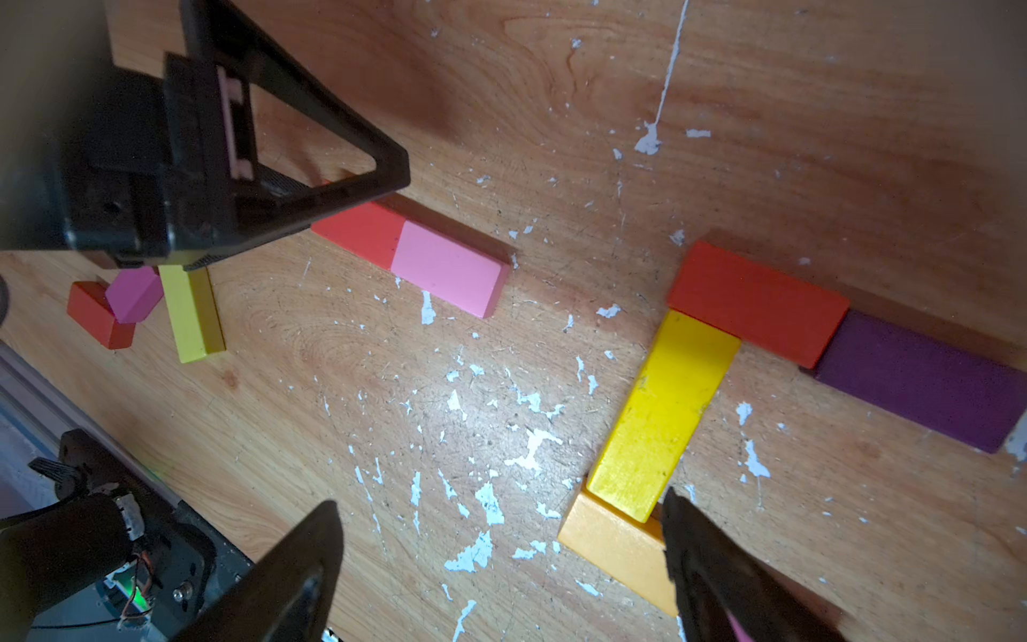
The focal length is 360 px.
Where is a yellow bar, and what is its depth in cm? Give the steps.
Pixel: (686, 366)
Opposite edges: (615, 506), (706, 324)
Size in pixels = √((706 − 615)² + (506 − 324)²) = 203 px
Actual size ≈ 8.9 cm
Depth = focal length × actual size ÷ size in pixels = 360 × 8.9 ÷ 203 = 15.8 cm
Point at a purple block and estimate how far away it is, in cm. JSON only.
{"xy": [925, 395], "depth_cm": 13.2}
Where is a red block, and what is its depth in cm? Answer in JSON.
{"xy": [779, 313], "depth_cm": 14.5}
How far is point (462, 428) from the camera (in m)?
0.210
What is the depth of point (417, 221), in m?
0.210
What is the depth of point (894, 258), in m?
0.144
